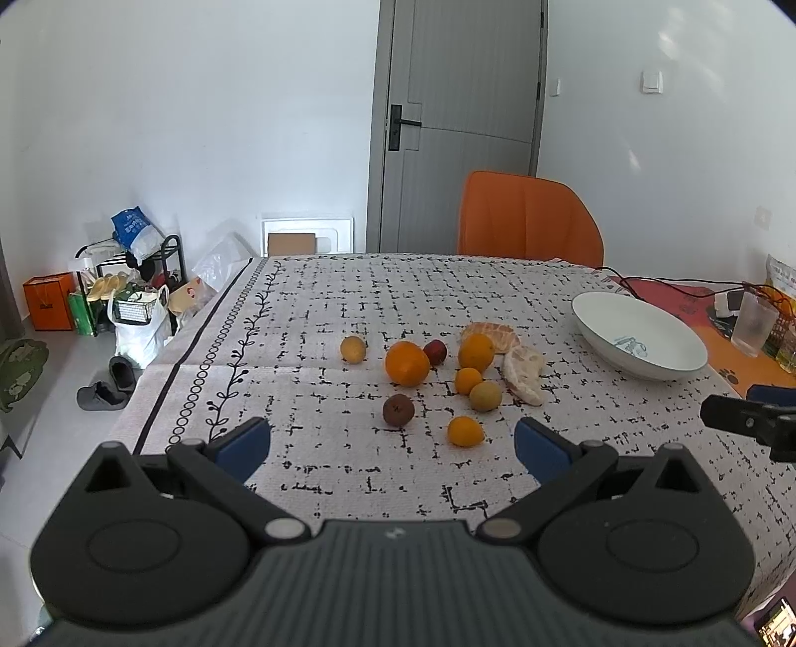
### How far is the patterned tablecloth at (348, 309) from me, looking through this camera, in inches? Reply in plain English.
The distance from the camera to the patterned tablecloth at (348, 309) is 18.1 inches.

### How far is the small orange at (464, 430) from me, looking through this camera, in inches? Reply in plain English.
The distance from the camera to the small orange at (464, 430) is 10.6 inches.

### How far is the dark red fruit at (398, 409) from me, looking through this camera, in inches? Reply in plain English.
The distance from the camera to the dark red fruit at (398, 409) is 11.2 inches.

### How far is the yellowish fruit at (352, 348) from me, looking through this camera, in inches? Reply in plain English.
The distance from the camera to the yellowish fruit at (352, 348) is 14.1 inches.

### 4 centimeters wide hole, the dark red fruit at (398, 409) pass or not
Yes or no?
yes

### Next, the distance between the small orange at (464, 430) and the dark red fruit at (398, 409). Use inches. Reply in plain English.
The straight-line distance between the small orange at (464, 430) and the dark red fruit at (398, 409) is 2.1 inches.

